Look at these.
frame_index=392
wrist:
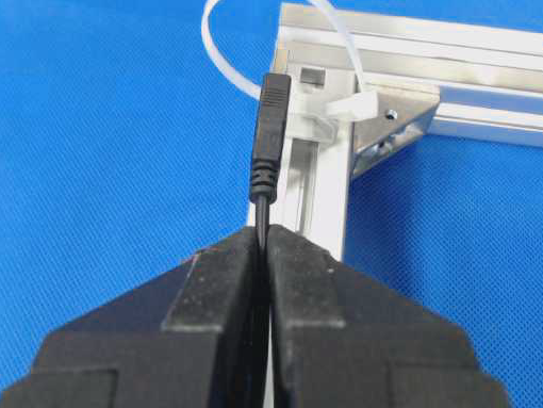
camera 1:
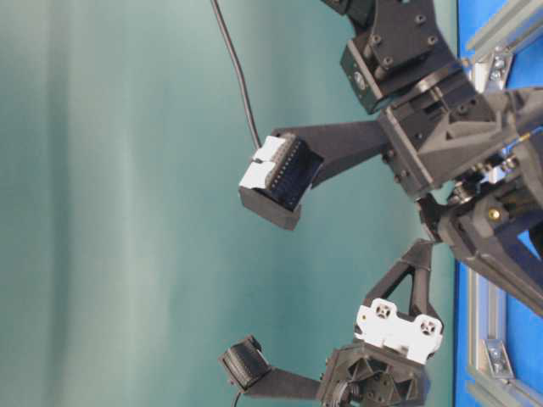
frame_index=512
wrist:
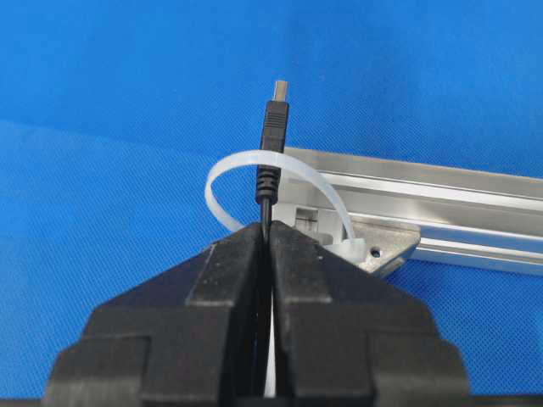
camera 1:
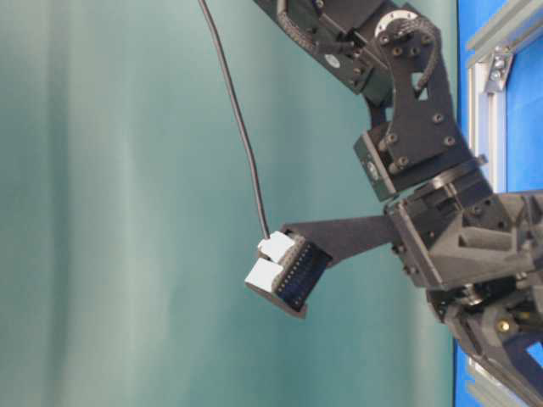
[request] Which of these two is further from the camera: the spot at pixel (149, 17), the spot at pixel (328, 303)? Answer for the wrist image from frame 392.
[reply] Of the spot at pixel (149, 17) and the spot at pixel (328, 303), the one with the larger depth is the spot at pixel (149, 17).
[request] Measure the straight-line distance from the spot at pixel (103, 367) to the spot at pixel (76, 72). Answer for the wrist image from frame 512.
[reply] The segment joining the spot at pixel (103, 367) and the spot at pixel (76, 72) has a length of 8.8 inches.
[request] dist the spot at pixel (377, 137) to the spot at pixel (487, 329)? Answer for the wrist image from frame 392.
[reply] Measured point to point, the spot at pixel (377, 137) and the spot at pixel (487, 329) are 2.7 inches apart.
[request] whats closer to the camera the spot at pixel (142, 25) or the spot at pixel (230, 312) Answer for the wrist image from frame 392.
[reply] Out of the spot at pixel (142, 25) and the spot at pixel (230, 312), closest to the camera is the spot at pixel (230, 312).
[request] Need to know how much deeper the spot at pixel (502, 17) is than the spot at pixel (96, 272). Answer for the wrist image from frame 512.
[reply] Along the optical axis, the spot at pixel (502, 17) lies beyond the spot at pixel (96, 272) by 3.5 inches.
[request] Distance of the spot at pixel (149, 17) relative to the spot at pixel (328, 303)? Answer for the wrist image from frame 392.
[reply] A straight line from the spot at pixel (328, 303) to the spot at pixel (149, 17) would be 7.8 inches long.
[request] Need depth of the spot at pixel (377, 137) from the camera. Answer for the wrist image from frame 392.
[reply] Looking through the camera, the spot at pixel (377, 137) is about 8.7 inches away.
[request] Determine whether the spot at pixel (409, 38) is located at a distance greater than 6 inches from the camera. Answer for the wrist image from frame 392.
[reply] Yes.
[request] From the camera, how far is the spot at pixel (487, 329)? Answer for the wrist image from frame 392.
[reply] Judging by eye, the spot at pixel (487, 329) is 8.5 inches from the camera.
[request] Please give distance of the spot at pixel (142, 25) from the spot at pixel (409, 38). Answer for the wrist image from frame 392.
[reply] The spot at pixel (409, 38) lies at a distance from the spot at pixel (142, 25) of about 4.1 inches.
